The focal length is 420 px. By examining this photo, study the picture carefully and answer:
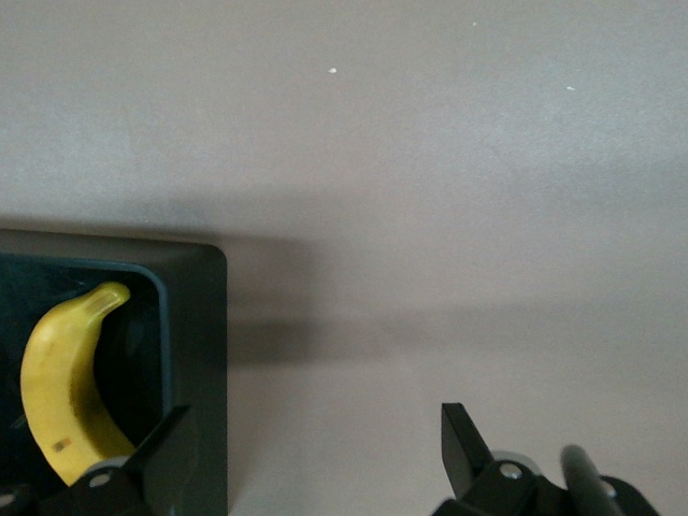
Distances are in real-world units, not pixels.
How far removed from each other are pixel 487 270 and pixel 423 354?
69 mm

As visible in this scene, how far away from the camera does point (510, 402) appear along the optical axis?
27.9 cm

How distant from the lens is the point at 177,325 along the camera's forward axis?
0.603 feet

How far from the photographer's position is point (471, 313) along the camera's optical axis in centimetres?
26.8

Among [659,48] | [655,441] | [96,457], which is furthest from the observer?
[655,441]

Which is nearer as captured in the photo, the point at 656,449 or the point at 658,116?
the point at 658,116

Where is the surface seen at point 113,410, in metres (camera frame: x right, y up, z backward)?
(-0.161, -0.104, -0.285)

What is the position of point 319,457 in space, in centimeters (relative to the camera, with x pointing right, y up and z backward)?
(-1.9, -14.2, -29.7)

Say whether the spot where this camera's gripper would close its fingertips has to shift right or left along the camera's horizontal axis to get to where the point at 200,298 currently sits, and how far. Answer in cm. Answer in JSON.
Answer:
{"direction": "left", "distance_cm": 6.5}

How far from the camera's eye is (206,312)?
22.6 centimetres

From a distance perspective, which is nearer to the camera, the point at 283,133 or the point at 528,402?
the point at 283,133

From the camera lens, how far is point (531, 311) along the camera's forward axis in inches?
10.46

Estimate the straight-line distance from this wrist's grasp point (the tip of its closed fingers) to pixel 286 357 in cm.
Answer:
12.2

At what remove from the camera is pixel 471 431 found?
126 millimetres

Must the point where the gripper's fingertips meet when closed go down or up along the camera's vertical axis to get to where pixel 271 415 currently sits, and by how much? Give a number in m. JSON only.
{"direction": "down", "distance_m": 0.050}

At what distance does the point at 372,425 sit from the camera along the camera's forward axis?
0.289 meters

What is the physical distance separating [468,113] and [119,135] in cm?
21.2

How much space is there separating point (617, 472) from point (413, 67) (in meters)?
0.301

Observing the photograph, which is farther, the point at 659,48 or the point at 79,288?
the point at 79,288

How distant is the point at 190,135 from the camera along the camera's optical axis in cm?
25.4

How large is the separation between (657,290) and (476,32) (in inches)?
7.59

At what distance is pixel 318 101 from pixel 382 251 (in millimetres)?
98

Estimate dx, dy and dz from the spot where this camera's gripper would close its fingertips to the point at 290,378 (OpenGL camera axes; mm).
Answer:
(-28, -22, -121)

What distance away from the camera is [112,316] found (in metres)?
0.270

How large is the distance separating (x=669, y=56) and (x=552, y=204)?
10.0 centimetres

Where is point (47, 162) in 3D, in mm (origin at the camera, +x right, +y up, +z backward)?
(-188, 61, -260)

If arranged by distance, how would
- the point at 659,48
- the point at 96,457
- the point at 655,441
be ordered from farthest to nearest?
the point at 655,441 → the point at 96,457 → the point at 659,48
